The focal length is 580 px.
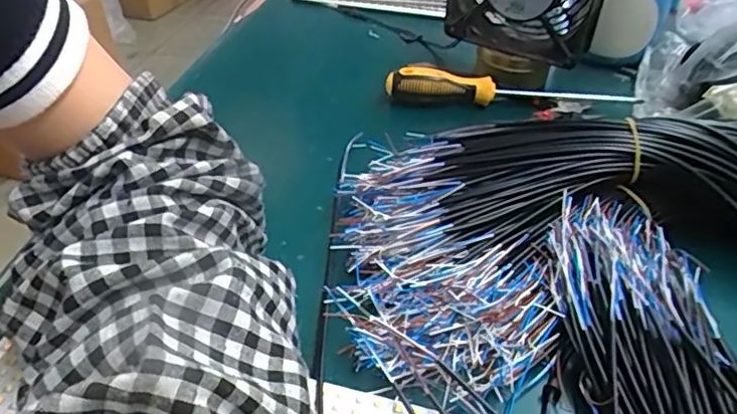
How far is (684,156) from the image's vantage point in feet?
1.09

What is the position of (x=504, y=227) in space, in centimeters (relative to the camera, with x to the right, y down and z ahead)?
(7.6, 1.2, 32.9)

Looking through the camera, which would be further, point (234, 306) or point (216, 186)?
point (216, 186)

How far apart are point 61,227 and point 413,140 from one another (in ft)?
0.74

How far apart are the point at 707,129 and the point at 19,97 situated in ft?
1.12

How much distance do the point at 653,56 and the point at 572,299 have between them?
320 millimetres

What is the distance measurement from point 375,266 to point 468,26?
0.912 ft

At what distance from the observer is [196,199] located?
0.870 ft

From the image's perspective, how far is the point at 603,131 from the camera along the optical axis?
13.43 inches

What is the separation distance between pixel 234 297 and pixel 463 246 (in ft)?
0.48

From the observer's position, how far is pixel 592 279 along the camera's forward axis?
303mm

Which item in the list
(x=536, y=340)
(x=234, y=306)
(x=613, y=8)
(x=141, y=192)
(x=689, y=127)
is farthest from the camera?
(x=613, y=8)

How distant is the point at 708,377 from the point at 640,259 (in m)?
0.07

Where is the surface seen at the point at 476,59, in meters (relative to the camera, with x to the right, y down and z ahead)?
(0.095, -0.130, 0.519)

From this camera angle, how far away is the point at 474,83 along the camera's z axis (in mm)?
474

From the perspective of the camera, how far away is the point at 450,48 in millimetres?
535

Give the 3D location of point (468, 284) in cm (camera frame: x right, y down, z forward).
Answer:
(5.1, 4.0, 30.0)

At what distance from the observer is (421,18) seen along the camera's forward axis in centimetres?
61.8

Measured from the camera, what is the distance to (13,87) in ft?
0.74

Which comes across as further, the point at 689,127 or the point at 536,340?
the point at 689,127

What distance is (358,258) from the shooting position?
0.33m

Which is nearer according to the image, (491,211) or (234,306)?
(234,306)

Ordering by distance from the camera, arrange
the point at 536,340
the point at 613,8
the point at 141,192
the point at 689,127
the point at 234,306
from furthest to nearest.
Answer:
the point at 613,8 → the point at 689,127 → the point at 536,340 → the point at 141,192 → the point at 234,306
